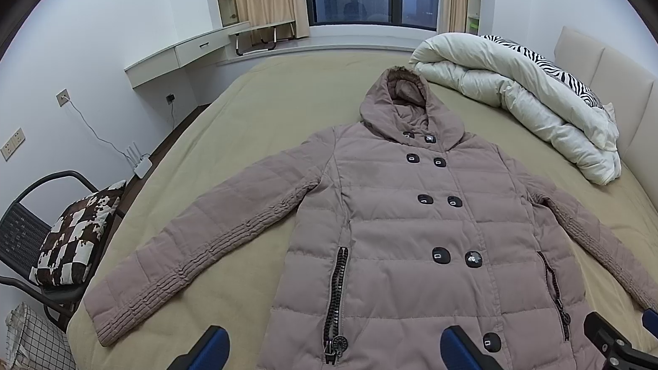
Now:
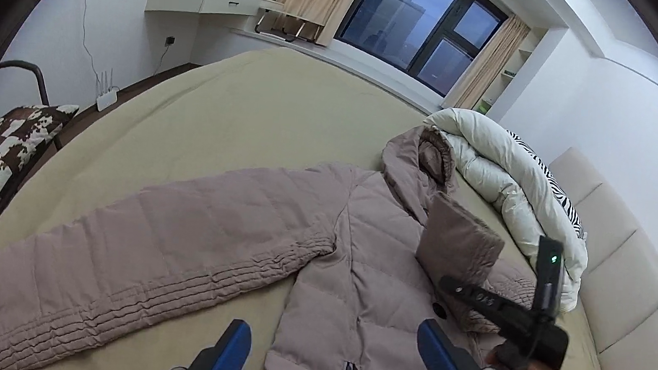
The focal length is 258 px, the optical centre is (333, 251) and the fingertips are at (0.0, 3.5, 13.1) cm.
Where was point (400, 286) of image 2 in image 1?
[381, 191]
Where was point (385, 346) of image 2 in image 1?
[369, 230]
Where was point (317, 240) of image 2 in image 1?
[308, 181]
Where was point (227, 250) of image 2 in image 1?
[254, 208]
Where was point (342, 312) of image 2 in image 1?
[331, 218]
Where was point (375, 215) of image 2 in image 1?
[358, 152]
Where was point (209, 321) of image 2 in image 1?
[249, 248]
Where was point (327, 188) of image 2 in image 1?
[316, 149]
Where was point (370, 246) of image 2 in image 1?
[355, 173]
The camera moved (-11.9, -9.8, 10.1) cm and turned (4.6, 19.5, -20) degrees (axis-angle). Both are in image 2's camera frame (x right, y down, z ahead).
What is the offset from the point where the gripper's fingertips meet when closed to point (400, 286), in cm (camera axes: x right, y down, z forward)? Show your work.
In image 1: (381, 191)
Lens distortion: small
With the camera's turn undone = (381, 191) rotated by (-4.6, -19.5, 20) degrees = (308, 217)
Shift in x = 308 - 400 = -92 px
Pixels from centre = 308 - 333 = -25 px
Depth = (focal length × move right - pixels from centre × move ahead) / shift = (258 × (-11.9) - (-25) × 10.1) / (-92) = (-3070.2 - (-252.5)) / (-92) = -2817.7 / (-92) = 30.6 cm
Right of the camera ≈ 8.2 cm
Down from the camera ≈ 4.3 cm
Offset = (right, down, depth) - fingertips = (8.2, 4.3, 30.6) - (0.0, 3.5, 13.1) = (8.2, 0.8, 17.5) cm
If I closed now, would that point be between the fingertips? no
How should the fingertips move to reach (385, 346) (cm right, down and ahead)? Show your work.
In image 1: (369, 230)
Lens distortion: small
With the camera's turn undone = (369, 230) rotated by (-4.6, -19.5, 20) degrees = (283, 249)
Shift in x = 283 - 385 = -102 px
Pixels from centre = 283 - 333 = -50 px
Depth = (focal length × move right - pixels from centre × move ahead) / shift = (258 × (-11.9) - (-50) × 10.1) / (-102) = (-3070.2 - (-505)) / (-102) = -2565.2 / (-102) = 25.1 cm
Right of the camera ≈ 5.4 cm
Down from the camera ≈ 9.8 cm
Offset = (right, down, depth) - fingertips = (5.4, 9.8, 25.1) - (0.0, 3.5, 13.1) = (5.4, 6.3, 12.0) cm
If I closed now, would that point be between the fingertips? no
